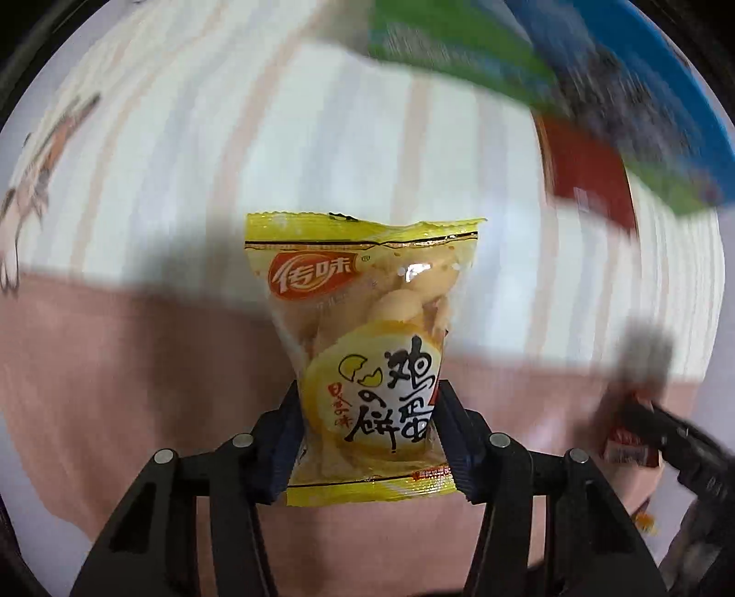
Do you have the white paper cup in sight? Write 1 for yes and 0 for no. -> 0
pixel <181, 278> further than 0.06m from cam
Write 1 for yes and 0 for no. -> 1
